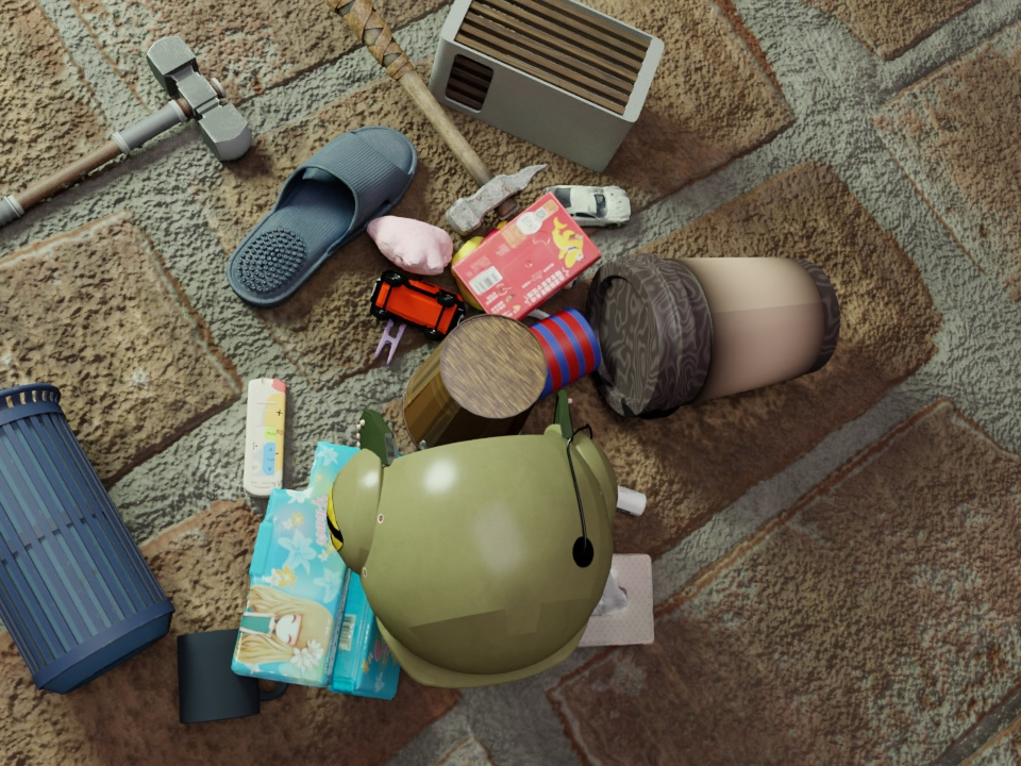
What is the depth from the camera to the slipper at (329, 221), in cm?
103.5
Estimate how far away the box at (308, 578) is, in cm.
91.8
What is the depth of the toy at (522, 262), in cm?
107.3
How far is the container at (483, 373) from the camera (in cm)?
96.5
